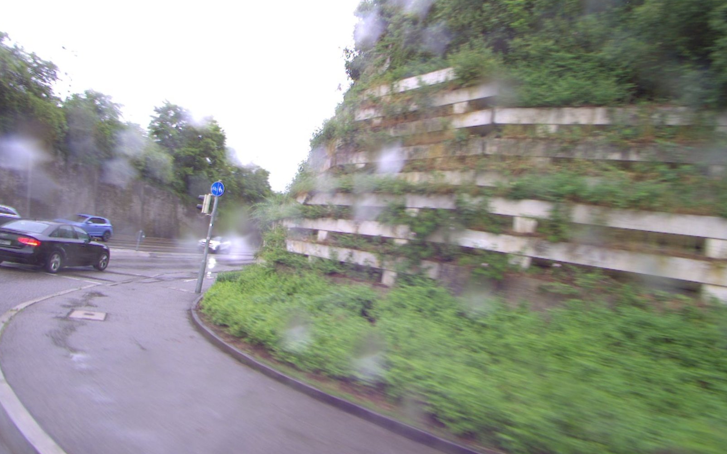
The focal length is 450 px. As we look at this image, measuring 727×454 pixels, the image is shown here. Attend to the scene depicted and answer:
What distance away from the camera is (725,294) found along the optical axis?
580 cm

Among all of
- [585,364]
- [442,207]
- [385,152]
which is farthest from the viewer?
[385,152]

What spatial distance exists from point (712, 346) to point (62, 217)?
35332mm

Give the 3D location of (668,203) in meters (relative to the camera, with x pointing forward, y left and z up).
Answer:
(6.20, -4.04, 0.29)

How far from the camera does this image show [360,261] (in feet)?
28.5

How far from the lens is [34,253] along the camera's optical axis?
36.3ft

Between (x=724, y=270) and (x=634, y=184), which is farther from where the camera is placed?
(x=634, y=184)

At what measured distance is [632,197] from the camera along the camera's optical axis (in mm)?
6475

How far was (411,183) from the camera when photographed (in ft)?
27.0

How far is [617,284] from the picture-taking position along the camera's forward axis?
6.30 metres

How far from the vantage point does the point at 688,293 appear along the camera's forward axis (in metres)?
6.18

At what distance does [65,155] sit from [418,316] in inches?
1307

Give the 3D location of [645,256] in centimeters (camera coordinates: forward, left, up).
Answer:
(617, -375, -39)

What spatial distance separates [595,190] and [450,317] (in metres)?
2.80

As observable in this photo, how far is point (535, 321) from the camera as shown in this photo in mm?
6010

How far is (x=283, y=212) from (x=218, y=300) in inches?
172

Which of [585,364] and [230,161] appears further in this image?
[230,161]

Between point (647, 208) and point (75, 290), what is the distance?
416 inches

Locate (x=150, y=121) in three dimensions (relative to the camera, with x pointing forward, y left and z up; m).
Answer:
(45.36, 21.95, 10.46)

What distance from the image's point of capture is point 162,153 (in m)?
43.4

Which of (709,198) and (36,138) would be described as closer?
(709,198)

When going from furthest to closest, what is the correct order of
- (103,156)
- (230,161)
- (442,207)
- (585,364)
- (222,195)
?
1. (230,161)
2. (103,156)
3. (222,195)
4. (442,207)
5. (585,364)

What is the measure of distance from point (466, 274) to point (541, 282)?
3.53 ft
